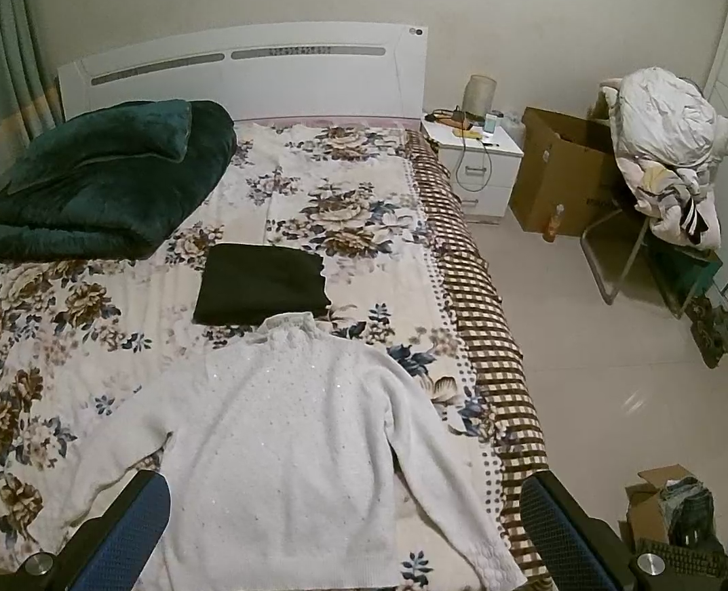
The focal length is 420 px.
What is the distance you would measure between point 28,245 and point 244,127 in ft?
3.497

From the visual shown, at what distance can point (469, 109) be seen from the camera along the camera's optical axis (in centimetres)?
196.8

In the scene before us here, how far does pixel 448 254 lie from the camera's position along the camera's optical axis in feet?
3.717

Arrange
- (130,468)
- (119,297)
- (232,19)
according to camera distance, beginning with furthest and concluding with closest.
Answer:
(232,19)
(119,297)
(130,468)

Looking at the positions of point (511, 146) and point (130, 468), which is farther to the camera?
point (511, 146)

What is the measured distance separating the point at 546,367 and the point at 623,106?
4.027 feet

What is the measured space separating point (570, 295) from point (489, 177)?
685mm

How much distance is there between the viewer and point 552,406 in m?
1.404

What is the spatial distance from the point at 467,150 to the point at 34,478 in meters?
1.962

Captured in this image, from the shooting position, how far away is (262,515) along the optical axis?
0.636 meters

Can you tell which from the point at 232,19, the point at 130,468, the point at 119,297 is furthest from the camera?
the point at 232,19

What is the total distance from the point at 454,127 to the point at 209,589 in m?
2.058

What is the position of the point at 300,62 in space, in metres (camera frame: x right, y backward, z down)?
(-0.280, -1.719, -1.104)

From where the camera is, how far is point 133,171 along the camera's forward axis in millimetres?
1120

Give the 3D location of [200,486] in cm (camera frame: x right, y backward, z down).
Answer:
(-29.3, -64.7, 33.5)

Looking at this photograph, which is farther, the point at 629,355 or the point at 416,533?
the point at 629,355

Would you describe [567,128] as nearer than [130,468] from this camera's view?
No

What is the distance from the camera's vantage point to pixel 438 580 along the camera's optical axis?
60.6 cm

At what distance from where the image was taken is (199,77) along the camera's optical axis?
1.688 metres

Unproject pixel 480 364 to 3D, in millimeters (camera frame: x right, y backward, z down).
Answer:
(261, -897, 151)

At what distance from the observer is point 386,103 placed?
74.67 inches

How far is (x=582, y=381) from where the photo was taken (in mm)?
1487

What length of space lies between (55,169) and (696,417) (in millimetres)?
2728
